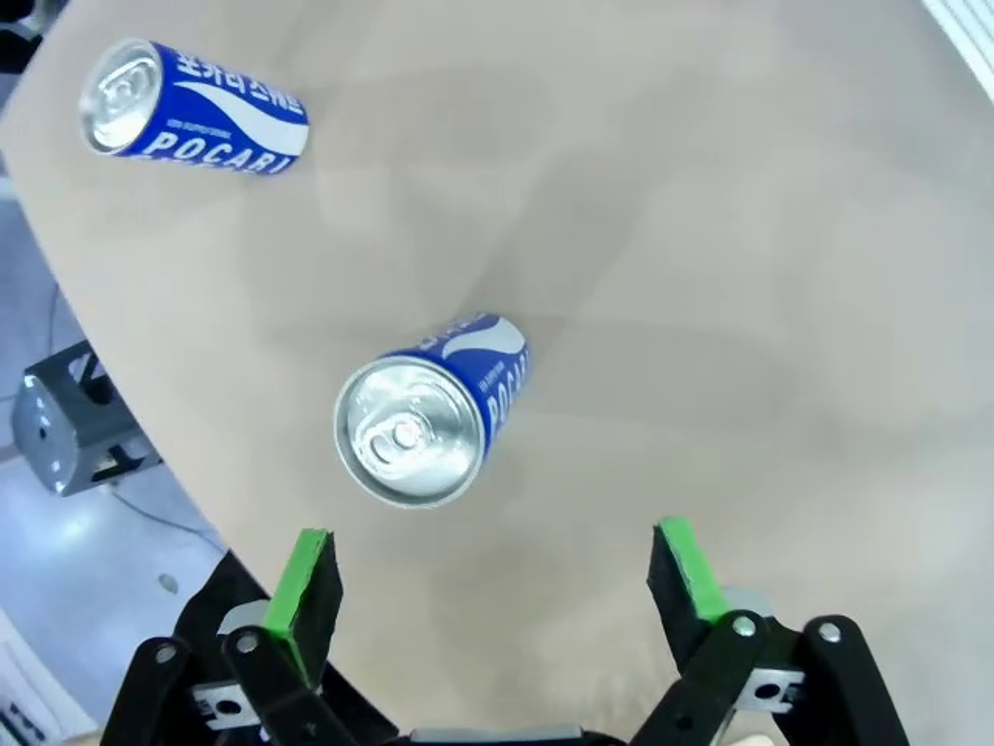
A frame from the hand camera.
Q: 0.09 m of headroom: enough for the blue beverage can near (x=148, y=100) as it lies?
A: no
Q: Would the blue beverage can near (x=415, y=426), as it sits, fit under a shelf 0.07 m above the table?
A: no
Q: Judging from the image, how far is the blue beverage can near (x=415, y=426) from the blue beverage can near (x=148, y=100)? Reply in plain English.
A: About 0.170 m, straight-line.
